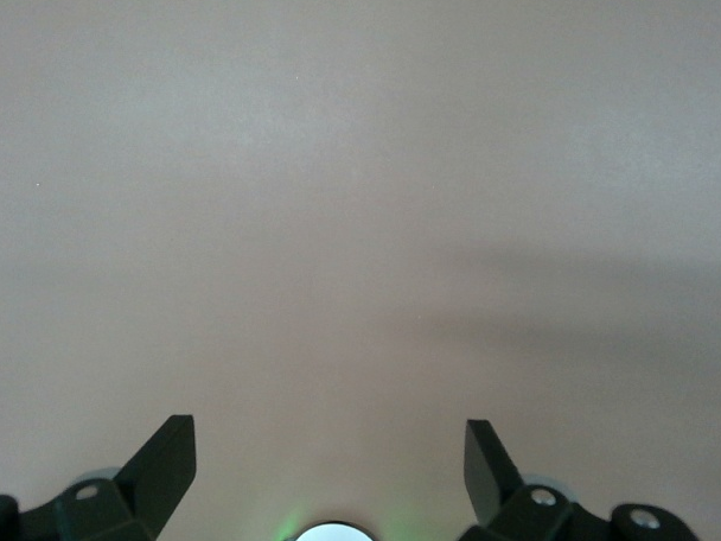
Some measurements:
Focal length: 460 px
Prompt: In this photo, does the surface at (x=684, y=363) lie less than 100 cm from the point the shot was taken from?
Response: yes

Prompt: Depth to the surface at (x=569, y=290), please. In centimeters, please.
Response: 60.6

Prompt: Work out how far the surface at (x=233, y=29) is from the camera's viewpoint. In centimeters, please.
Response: 57.0

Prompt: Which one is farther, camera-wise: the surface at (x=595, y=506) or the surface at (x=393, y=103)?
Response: surface at (x=595, y=506)

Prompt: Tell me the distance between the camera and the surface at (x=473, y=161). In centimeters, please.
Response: 58.3

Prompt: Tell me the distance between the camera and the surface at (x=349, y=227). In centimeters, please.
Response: 60.8

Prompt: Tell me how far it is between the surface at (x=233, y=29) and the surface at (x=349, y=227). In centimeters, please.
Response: 28.6

